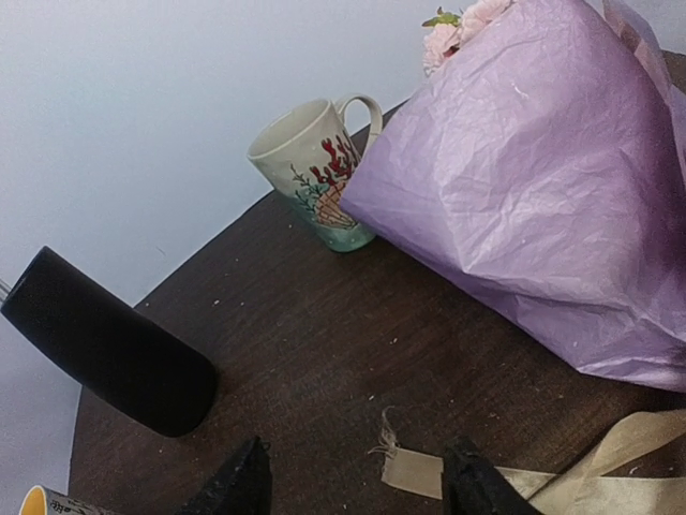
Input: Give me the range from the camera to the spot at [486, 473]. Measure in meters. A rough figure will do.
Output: About 0.07 meters.
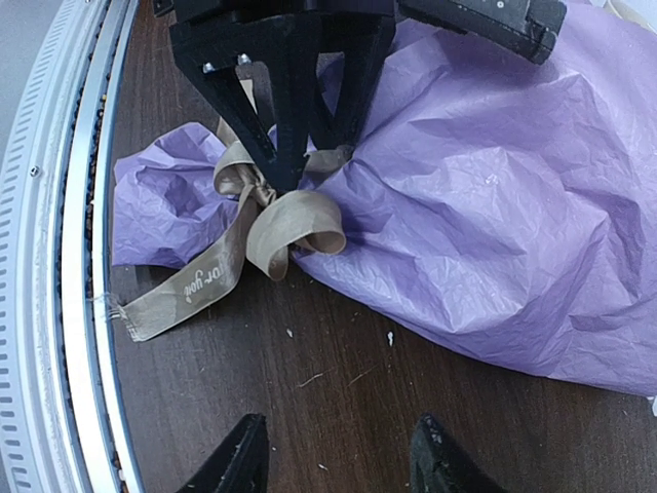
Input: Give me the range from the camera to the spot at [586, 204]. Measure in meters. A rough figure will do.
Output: About 0.13 meters.
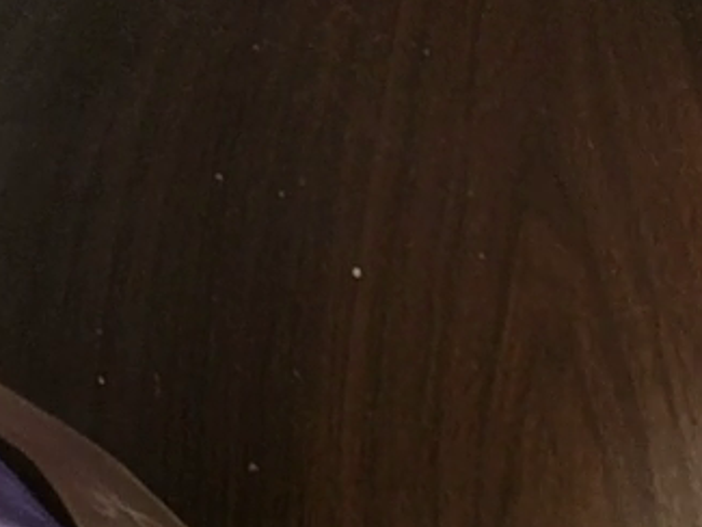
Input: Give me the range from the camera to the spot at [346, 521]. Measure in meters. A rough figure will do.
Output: About 0.18 meters.
